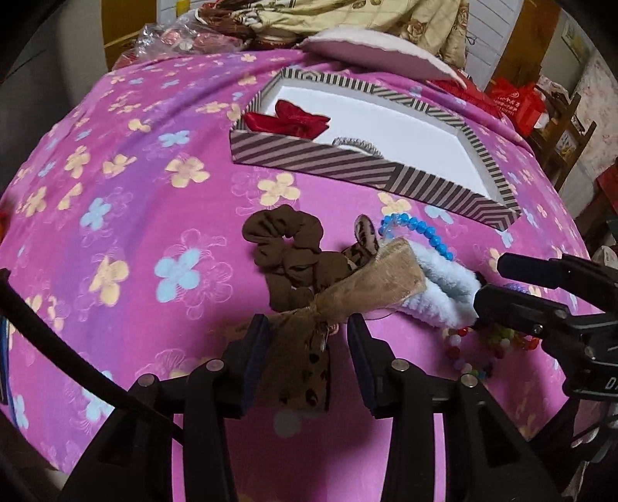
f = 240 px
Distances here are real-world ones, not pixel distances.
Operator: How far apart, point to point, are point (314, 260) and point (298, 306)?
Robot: ~1.1 inches
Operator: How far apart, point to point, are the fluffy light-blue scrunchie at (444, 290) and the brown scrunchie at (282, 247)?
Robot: ~4.0 inches
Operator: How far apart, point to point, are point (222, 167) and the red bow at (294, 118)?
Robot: ~3.6 inches
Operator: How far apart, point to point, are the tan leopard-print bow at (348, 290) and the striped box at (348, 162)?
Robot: ~5.0 inches
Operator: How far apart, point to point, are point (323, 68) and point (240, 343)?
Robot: ~20.8 inches
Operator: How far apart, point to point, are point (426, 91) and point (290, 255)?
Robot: ~22.5 inches
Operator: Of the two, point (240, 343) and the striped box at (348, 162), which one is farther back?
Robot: I'd go with the striped box at (348, 162).
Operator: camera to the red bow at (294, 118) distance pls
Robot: About 8.6 inches.
